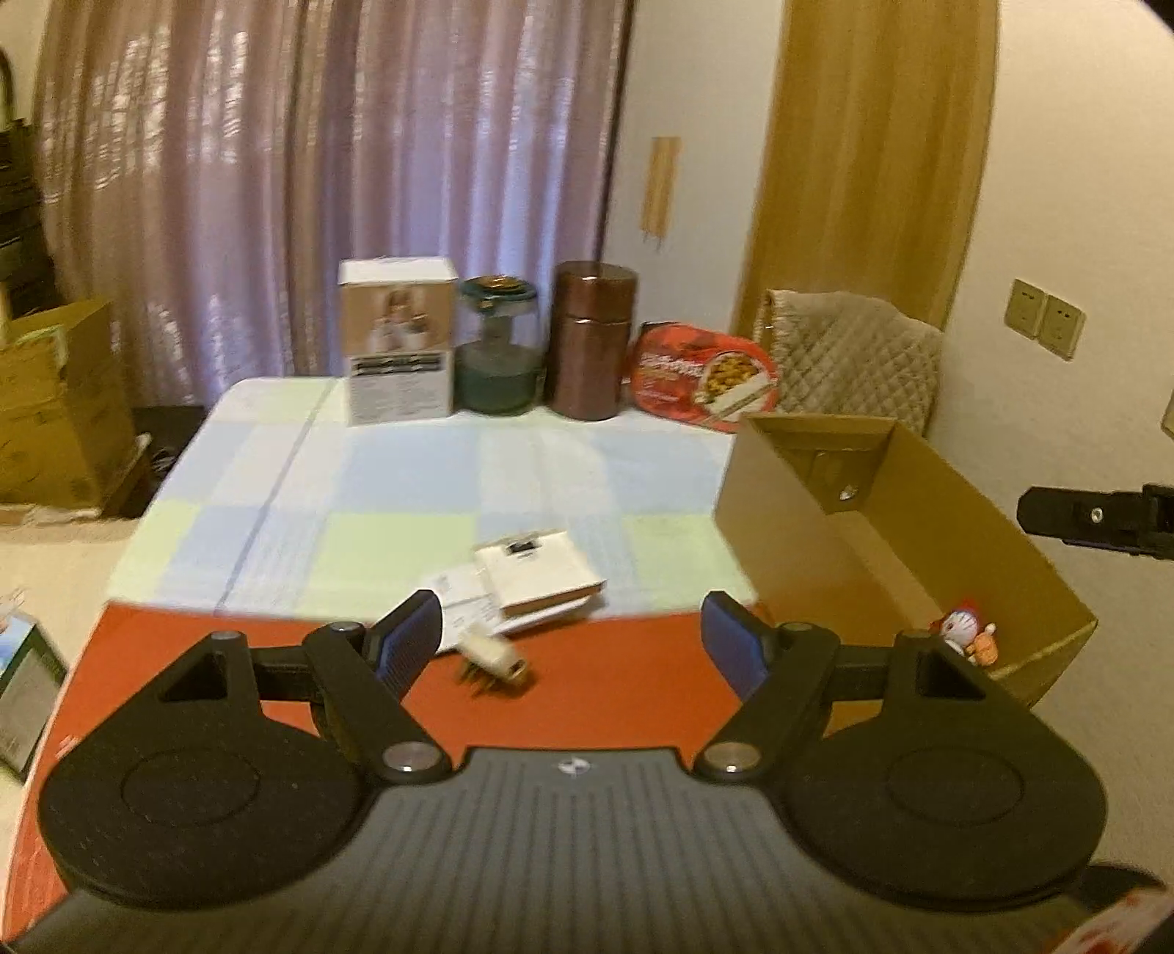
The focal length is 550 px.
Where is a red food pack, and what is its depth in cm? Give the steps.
Position in the image: (695, 376)
Opposite edges: (632, 361), (777, 395)
Apparent size = √((777 - 632)² + (395 - 361)²) = 149 px
Physical size ≈ 20.3 cm
Distance = focal length × physical size / apparent size = 550 × 20.3 / 149 = 74.9 cm
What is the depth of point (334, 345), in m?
1.465
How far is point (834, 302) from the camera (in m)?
0.775
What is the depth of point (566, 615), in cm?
43.8
